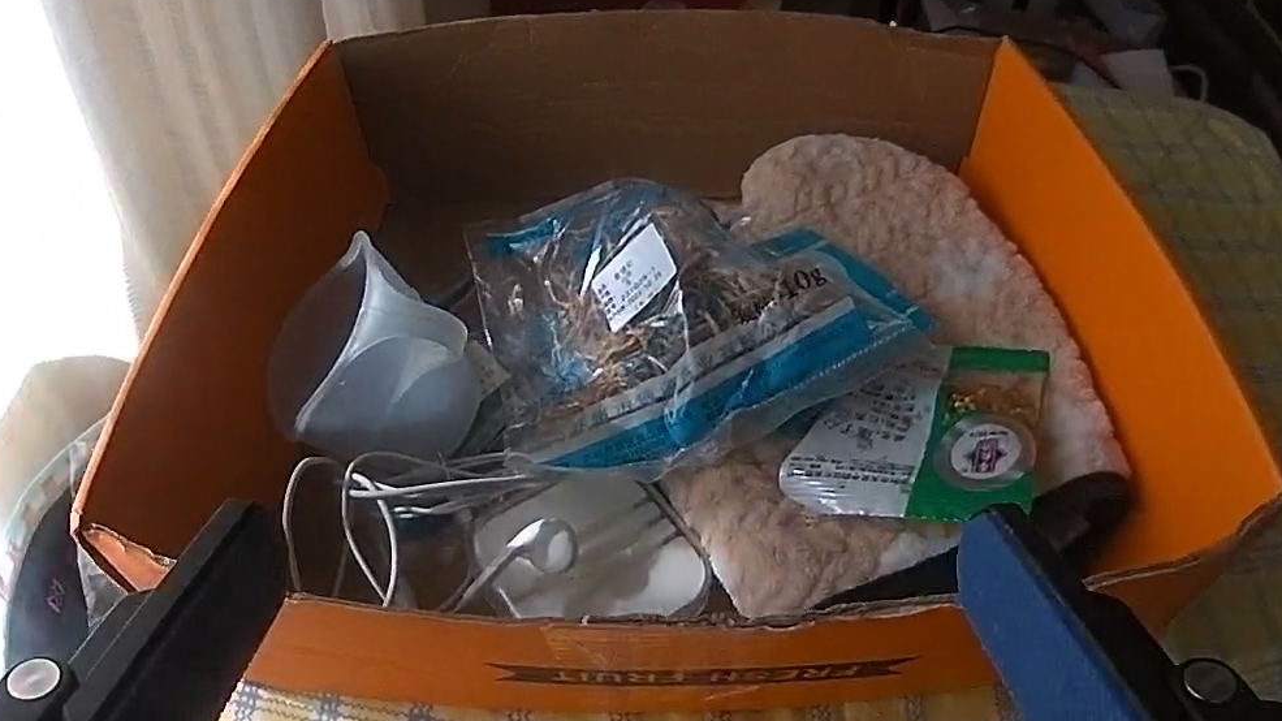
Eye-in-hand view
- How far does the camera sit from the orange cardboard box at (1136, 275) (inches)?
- It's roughly 8.5 in from the lens.
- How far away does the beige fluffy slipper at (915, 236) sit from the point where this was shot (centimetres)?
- Somewhere near 31.3 cm.
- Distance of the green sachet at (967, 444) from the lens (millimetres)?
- Around 229 mm.
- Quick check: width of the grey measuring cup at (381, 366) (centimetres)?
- 7.4 cm wide.
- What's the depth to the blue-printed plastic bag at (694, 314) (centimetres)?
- 25.9 cm, roughly.
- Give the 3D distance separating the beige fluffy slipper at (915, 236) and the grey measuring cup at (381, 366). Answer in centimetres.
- Just about 21.5 cm.
